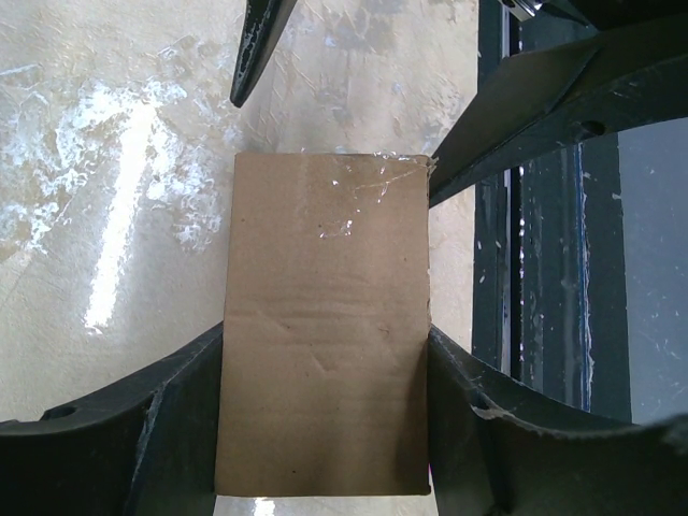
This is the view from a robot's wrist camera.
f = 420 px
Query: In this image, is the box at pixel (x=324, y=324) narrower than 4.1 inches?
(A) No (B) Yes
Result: (B)
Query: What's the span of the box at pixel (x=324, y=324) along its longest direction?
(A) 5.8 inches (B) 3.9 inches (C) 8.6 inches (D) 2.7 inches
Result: (B)
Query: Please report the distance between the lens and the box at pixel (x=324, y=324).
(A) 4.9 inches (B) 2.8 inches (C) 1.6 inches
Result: (A)
